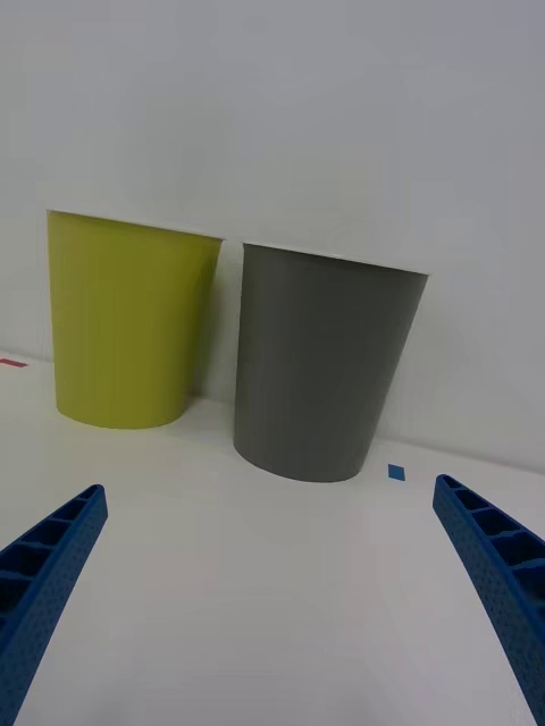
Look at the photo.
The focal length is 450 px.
Estimate the depth separation of the point at (245, 227) relative to the point at (89, 642).
A) 16.7 centimetres
B) 34.3 centimetres
C) 8.1 centimetres
D) 70.7 centimetres
=> B) 34.3 centimetres
please estimate depth for the point at (359, 288)
A) 8.2 centimetres
B) 86.4 centimetres
C) 18.0 centimetres
D) 39.4 centimetres
=> D) 39.4 centimetres
If you stretched a string from the point at (298, 169) straight to the point at (89, 642), how long would it be?
A) 52.4 centimetres
B) 37.0 centimetres
=> A) 52.4 centimetres
Distance of the point at (359, 288) relative to the point at (414, 571)?
A) 54.6 centimetres
B) 36.1 centimetres
C) 82.4 centimetres
D) 23.9 centimetres
=> D) 23.9 centimetres
Find the real distance, not the image one, between the point at (325, 140) and the point at (229, 194).
A) 2.5 centimetres
B) 7.8 centimetres
C) 13.7 centimetres
D) 4.4 centimetres
=> C) 13.7 centimetres
The point at (325, 140) is less than 43 centimetres from camera, true?
A) Yes
B) No
=> B) No
